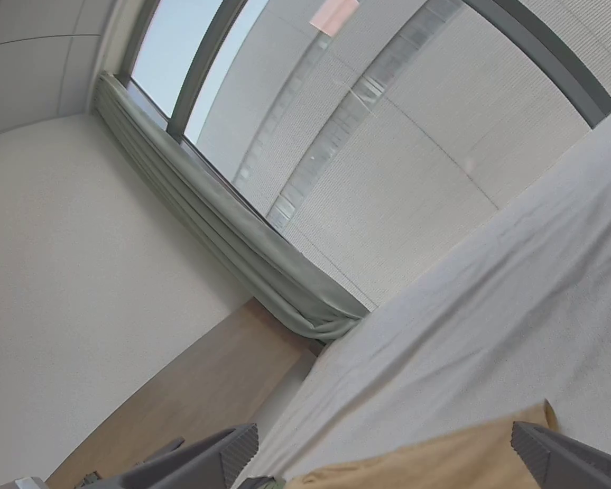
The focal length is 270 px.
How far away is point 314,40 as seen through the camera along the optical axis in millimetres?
1111

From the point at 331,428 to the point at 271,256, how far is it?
93.4cm

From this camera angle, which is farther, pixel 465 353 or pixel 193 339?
pixel 193 339

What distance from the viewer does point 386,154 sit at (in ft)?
3.575

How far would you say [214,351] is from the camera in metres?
1.157

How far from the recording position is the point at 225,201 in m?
1.424

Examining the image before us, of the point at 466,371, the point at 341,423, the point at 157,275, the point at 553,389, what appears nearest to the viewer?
the point at 553,389

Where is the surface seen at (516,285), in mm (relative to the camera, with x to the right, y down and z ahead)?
(320, 55, 333)

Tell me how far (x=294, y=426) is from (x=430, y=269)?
715 mm

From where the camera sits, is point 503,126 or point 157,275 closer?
point 503,126

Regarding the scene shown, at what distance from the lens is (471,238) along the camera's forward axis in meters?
0.794

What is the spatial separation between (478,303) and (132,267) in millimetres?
1487

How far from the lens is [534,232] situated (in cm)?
41.2

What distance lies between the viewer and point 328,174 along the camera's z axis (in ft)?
4.116

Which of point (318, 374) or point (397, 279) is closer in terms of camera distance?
point (318, 374)

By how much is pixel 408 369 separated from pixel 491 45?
1.142m

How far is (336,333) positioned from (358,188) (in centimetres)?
67.6

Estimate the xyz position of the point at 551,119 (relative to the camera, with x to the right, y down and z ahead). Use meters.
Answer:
(0.845, -0.509, 0.703)

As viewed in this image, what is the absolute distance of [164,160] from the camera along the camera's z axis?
5.077ft

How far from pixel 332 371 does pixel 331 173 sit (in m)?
0.842

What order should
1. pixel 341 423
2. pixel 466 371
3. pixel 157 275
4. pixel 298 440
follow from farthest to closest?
1. pixel 157 275
2. pixel 298 440
3. pixel 341 423
4. pixel 466 371

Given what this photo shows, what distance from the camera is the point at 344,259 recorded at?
133.4cm

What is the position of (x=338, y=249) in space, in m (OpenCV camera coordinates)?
(0.158, 0.024, 1.337)
